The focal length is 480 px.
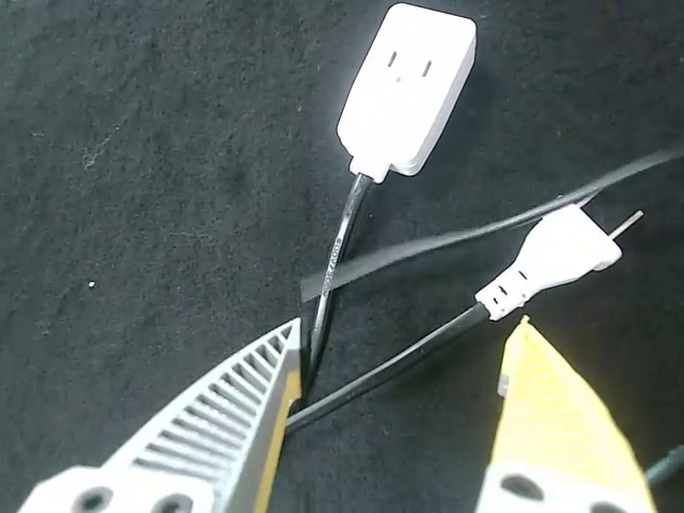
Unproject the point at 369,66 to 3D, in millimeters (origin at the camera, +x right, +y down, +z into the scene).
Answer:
(12, -59, 156)

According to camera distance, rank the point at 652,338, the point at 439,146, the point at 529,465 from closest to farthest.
the point at 529,465 < the point at 652,338 < the point at 439,146

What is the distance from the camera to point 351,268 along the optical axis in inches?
6.46

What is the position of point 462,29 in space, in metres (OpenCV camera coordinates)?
(0.040, -0.068, 0.150)

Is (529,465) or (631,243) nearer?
(529,465)

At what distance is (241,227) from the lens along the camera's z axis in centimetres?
17.6

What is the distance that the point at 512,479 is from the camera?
0.243ft

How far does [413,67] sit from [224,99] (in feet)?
0.24

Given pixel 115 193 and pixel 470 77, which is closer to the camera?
pixel 470 77

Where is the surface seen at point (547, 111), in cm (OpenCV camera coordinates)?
(7.1, -4.5, 15.9)

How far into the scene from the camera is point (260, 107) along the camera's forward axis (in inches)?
7.21

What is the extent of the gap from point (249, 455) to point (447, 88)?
0.12m

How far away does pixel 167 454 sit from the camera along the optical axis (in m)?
0.08

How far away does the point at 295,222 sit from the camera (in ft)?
0.56

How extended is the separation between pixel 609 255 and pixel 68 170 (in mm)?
197

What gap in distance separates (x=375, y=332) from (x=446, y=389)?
28mm

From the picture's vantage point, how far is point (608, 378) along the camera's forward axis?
0.14 meters

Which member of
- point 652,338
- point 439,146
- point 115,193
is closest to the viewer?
point 652,338

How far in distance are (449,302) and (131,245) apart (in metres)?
0.12

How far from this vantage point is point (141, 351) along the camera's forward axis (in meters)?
0.18

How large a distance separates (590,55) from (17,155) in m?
0.22

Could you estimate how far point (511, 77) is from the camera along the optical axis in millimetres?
164
